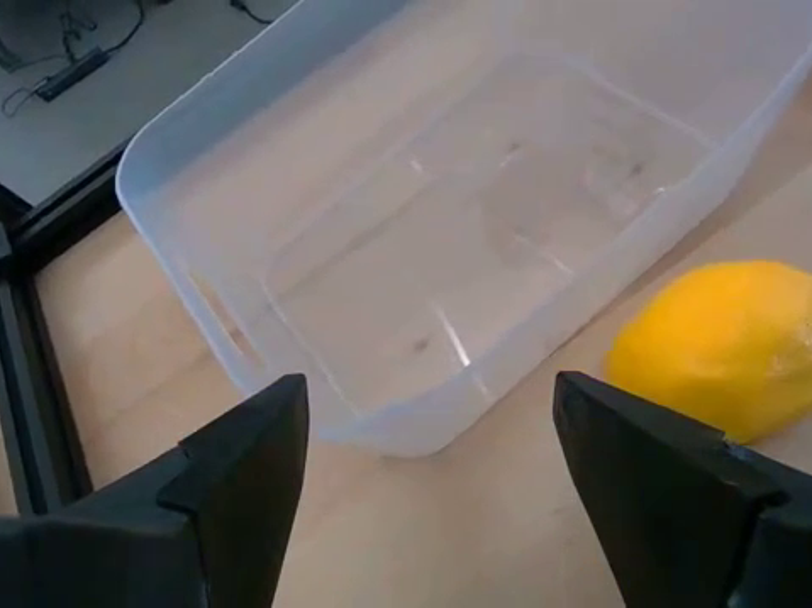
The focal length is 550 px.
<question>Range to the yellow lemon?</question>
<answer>5.6 inches</answer>
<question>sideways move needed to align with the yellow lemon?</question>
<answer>3.3 inches to the right</answer>
